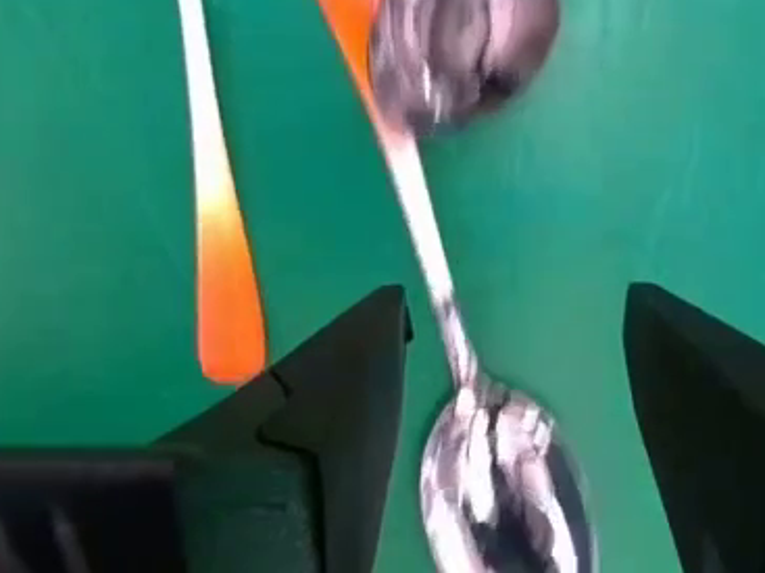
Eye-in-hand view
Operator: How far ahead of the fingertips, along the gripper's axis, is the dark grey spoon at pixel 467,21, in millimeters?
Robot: Around 64 millimeters to go.
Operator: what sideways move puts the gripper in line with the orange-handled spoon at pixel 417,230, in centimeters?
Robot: 1.6 centimeters left, approximately.
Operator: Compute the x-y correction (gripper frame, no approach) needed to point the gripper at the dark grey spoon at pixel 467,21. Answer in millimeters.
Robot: It's 4 millimeters left and 39 millimeters up in the gripper's frame.
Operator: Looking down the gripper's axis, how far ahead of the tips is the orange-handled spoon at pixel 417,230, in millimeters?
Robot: About 60 millimeters along the axis.
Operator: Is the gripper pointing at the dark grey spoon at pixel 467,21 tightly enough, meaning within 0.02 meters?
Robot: no
